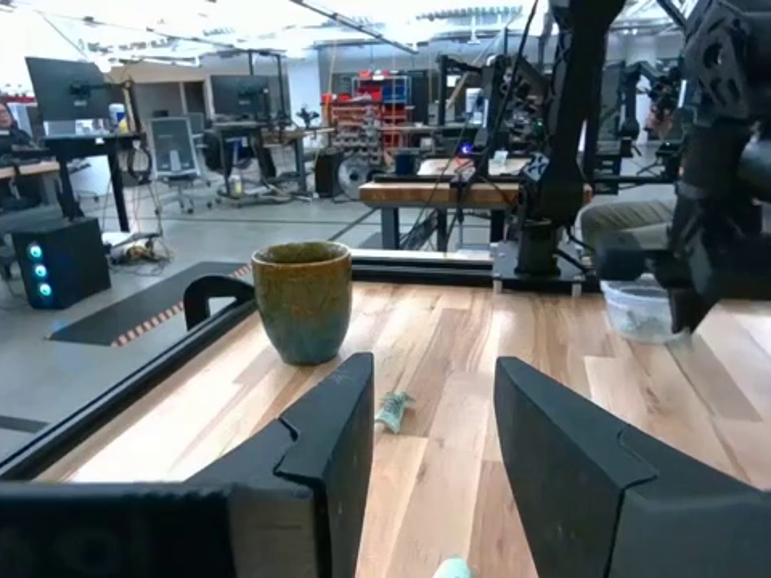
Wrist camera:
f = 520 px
The brown opaque cup at column 302, row 270 on the left side of the tool? Reply YES or NO.
YES.
gripper pushed 93 centimeters where it points... still short of the brown opaque cup at column 302, row 270? Reply YES or NO.
NO.
